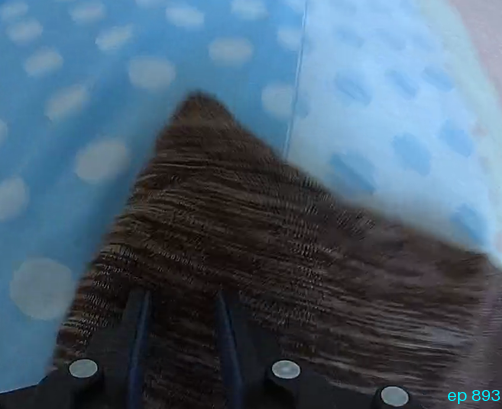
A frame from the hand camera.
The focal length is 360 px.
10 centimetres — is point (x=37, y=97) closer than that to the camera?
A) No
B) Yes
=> A
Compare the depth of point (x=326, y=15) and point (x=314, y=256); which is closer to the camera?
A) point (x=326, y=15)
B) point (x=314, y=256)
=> B
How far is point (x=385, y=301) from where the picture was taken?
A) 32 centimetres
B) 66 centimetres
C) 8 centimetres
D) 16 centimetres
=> D
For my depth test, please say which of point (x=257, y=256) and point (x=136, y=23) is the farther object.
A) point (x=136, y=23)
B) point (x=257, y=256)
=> A
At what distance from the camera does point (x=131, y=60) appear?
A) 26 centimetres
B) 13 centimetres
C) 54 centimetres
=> A
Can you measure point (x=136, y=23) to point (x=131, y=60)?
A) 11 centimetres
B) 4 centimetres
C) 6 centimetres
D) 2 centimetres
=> C
